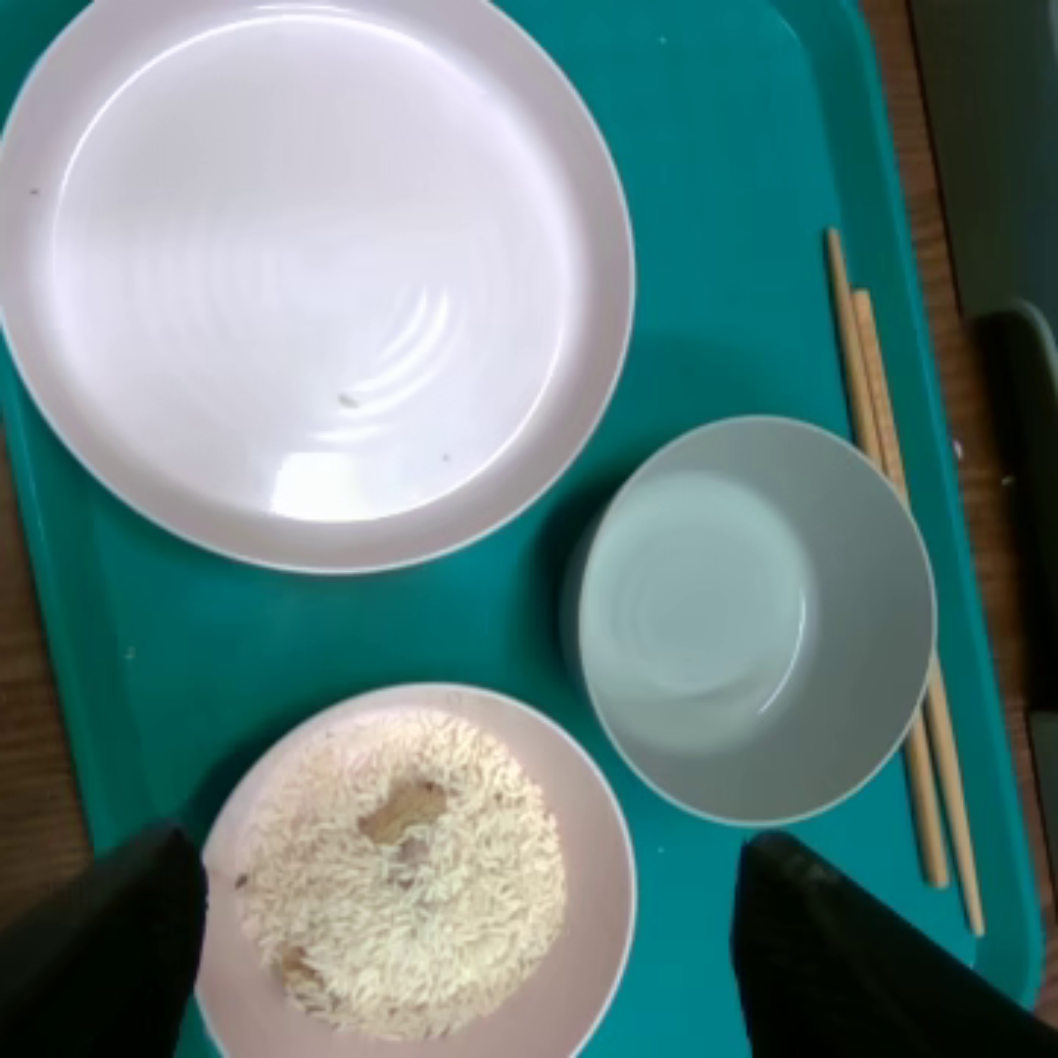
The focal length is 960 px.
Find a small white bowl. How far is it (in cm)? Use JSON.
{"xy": [747, 601], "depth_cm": 32.7}
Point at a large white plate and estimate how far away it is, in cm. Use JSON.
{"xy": [310, 245], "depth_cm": 29.1}
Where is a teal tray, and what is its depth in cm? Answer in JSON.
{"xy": [207, 645], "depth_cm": 28.1}
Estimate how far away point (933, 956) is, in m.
0.067
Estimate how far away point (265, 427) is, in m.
0.284
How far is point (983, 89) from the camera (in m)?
0.340
